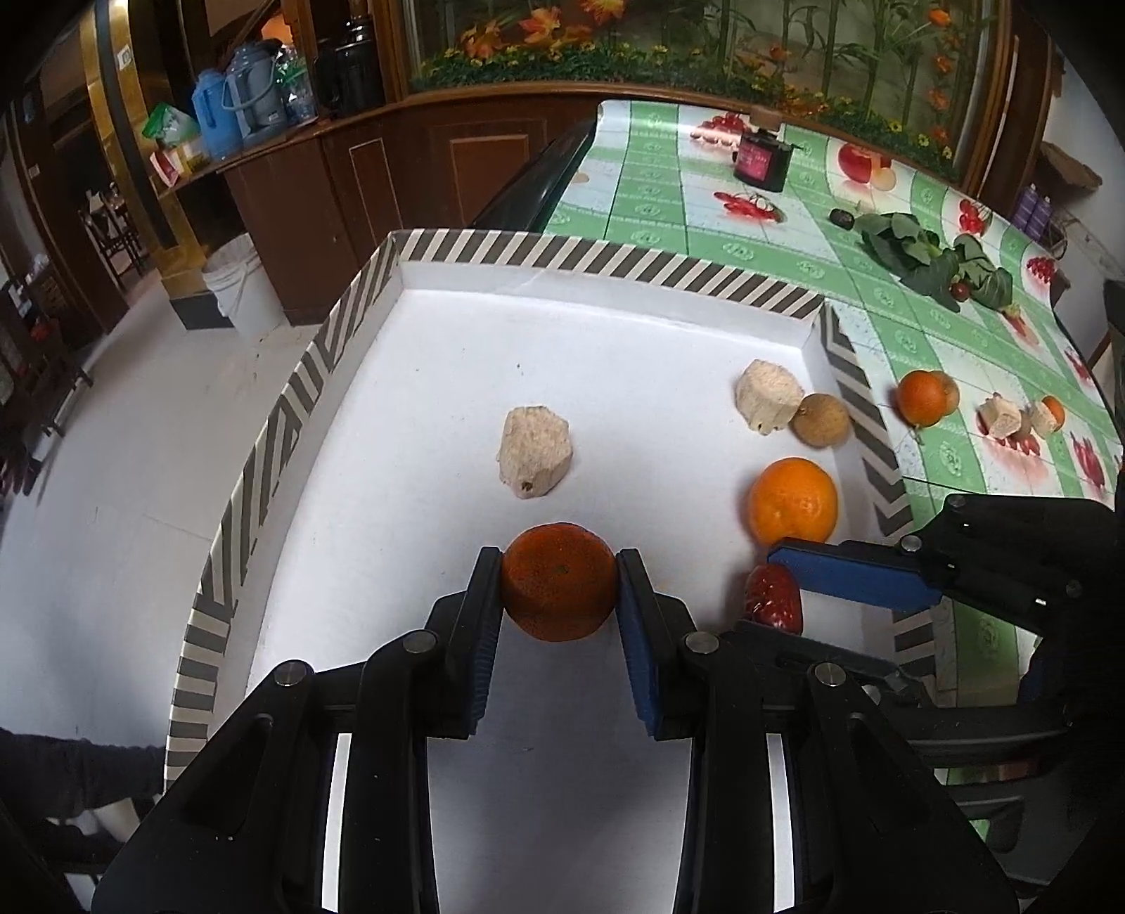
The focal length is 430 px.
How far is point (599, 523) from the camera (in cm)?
14.8
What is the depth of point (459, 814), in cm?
9.3
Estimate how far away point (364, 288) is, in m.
0.167
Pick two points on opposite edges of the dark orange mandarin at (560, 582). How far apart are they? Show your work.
Physical span ≈ 3.2 cm
Opposite edges: (560, 522), (560, 642)
Span in the image = 642 − 522 = 120 px
